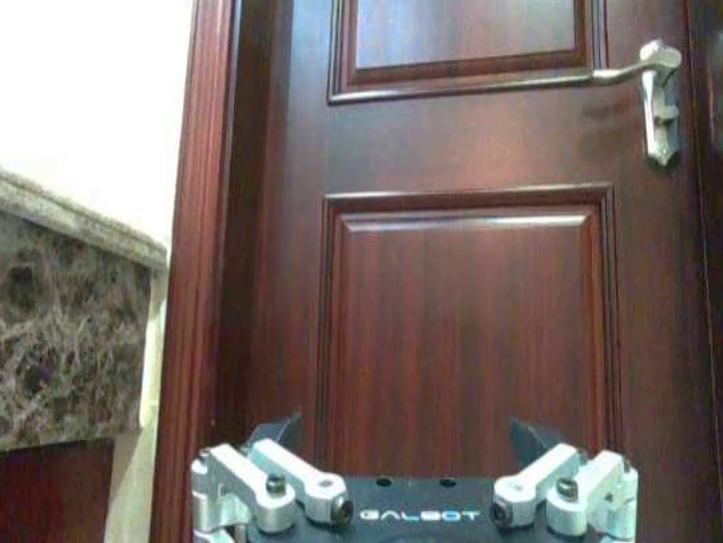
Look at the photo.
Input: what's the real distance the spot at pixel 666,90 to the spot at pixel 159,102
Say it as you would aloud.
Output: Thirty inches
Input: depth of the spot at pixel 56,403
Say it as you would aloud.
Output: Nineteen inches
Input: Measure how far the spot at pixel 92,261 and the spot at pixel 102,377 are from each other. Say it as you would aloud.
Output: Four inches
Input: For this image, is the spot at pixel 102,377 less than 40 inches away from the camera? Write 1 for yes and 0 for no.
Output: 1
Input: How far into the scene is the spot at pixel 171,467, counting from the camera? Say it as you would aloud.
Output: Twenty-three inches
